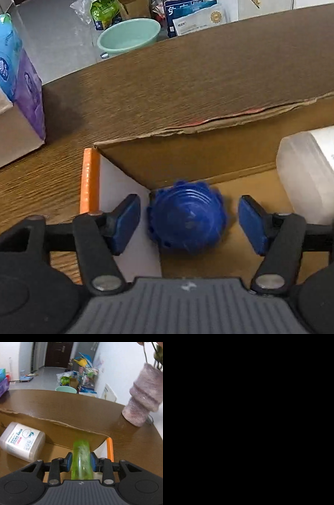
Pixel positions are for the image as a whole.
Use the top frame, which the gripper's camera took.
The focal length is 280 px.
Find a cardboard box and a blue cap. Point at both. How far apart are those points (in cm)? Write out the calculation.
Cardboard box: at (266, 123), depth ≈ 18.1 cm
Blue cap: at (186, 223), depth ≈ 17.6 cm
Offset in the image plane ≈ 8.4 cm
Depth offset = 18.1 - 17.6 = 0.5 cm
Distance = sqrt(offset in the image plane^2 + depth offset^2) = sqrt(8.4^2 + 0.5^2) = 8.4 cm
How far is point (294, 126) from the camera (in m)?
0.19
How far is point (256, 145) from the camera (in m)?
0.19
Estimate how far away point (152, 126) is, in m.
0.27
